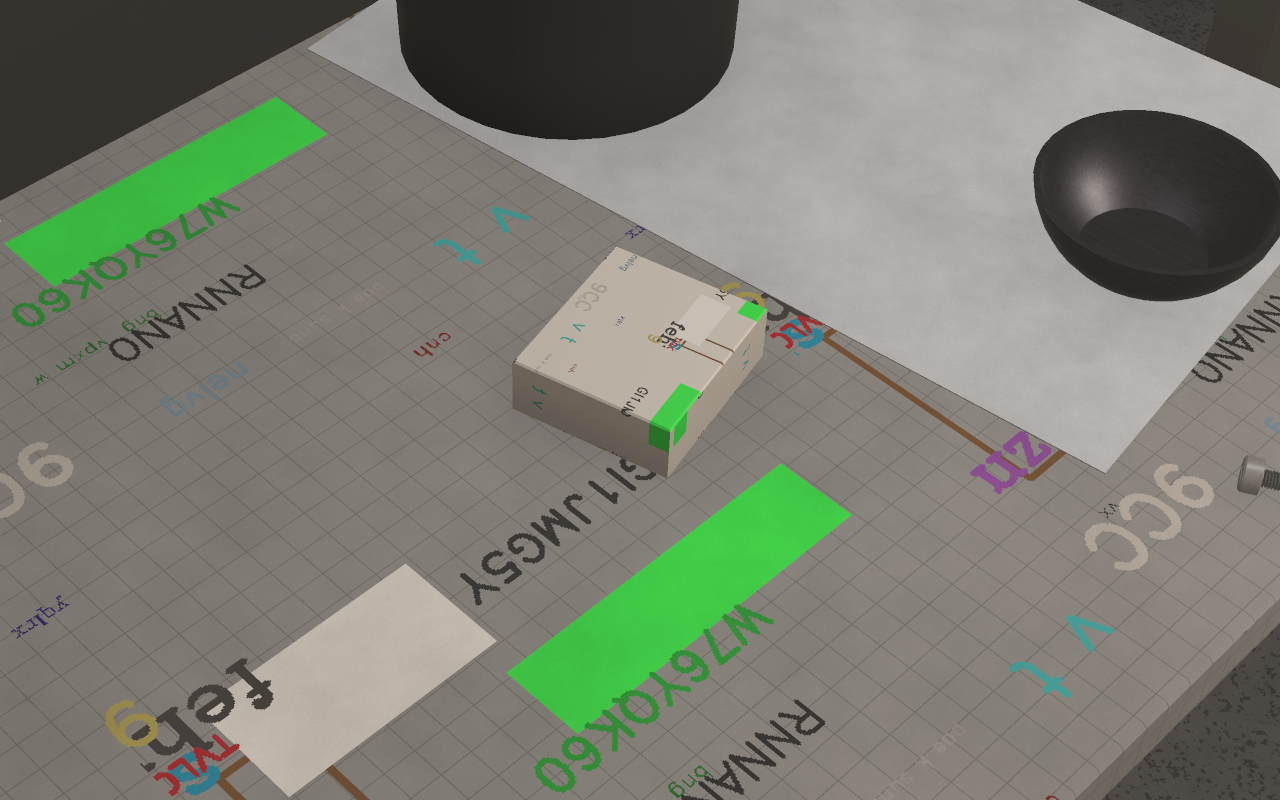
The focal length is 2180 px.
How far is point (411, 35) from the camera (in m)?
1.028
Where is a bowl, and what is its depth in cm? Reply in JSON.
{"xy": [1156, 203], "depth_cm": 99.2}
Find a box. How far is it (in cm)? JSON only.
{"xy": [639, 360], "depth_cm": 88.0}
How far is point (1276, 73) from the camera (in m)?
2.357
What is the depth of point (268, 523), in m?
0.852
